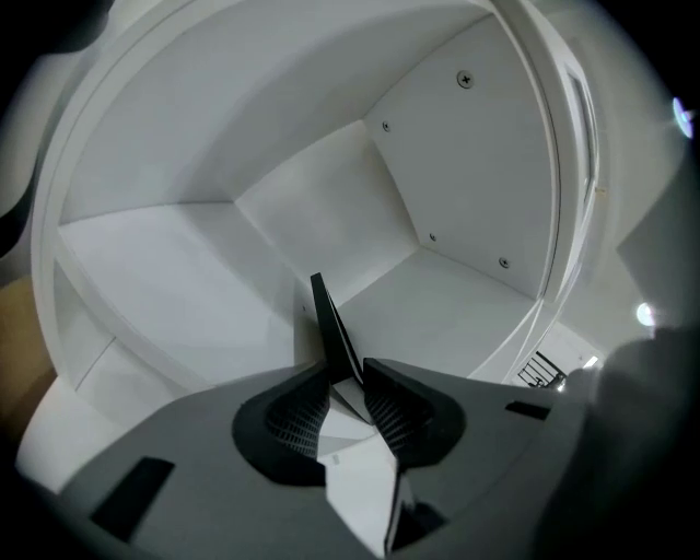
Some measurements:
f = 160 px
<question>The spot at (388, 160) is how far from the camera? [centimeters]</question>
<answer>20.8cm</answer>
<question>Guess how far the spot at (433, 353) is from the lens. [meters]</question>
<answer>0.165m</answer>
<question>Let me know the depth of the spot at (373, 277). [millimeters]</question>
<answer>319mm</answer>
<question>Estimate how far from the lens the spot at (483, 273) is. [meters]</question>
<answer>0.187m</answer>
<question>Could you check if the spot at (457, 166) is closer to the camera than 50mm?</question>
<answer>No</answer>
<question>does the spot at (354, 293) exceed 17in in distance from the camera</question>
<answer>No</answer>
